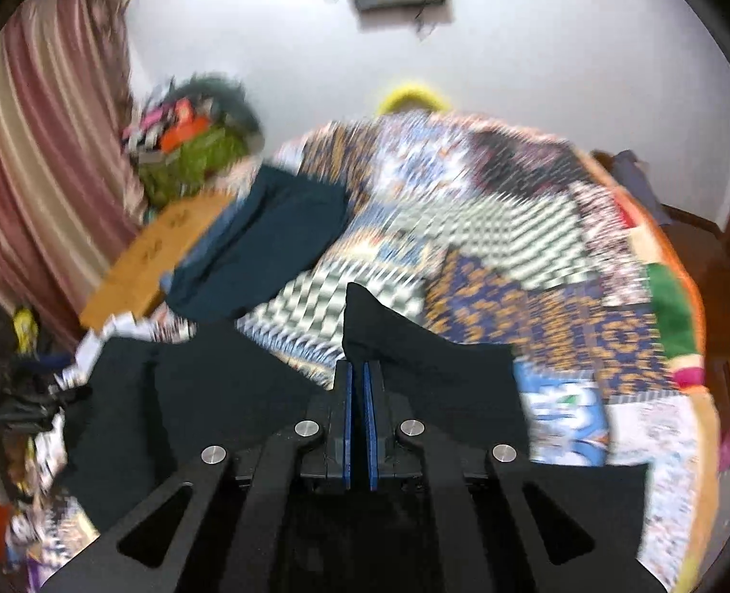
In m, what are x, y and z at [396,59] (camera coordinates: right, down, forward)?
(0.155, -1.074, 1.020)

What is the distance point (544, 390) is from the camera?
0.655ft

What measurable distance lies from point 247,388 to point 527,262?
1.146 ft

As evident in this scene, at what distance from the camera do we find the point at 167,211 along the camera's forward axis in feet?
2.66

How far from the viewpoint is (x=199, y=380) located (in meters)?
0.22

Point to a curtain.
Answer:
[51,173]

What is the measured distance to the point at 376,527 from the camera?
3.64 inches

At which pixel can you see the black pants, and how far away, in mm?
(218, 388), 212 mm

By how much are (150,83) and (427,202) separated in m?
2.16

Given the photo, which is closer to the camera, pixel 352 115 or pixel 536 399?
pixel 536 399

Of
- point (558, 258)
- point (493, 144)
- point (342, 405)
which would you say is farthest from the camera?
point (493, 144)

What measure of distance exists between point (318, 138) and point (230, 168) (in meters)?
0.56

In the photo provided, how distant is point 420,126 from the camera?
1.991 feet

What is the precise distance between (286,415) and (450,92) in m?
1.43

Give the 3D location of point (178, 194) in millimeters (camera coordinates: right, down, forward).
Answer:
(-1063, -593, 1387)

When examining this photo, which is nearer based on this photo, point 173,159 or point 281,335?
point 281,335

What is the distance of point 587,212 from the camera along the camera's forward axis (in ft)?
1.11

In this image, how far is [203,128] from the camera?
120.3cm

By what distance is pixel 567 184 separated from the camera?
0.38m
